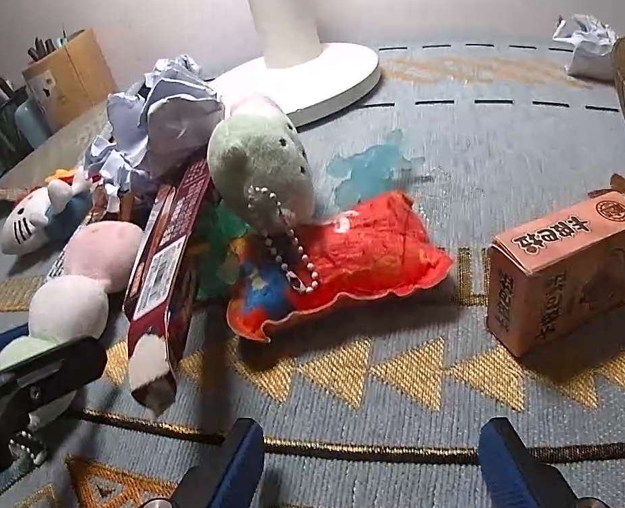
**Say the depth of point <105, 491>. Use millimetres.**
129 millimetres

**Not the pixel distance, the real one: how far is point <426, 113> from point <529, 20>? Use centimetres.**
19.3 centimetres

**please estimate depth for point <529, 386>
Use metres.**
0.118 metres

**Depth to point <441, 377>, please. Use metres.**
0.129 metres

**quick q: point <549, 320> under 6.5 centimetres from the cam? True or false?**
false

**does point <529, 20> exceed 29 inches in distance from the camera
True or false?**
false

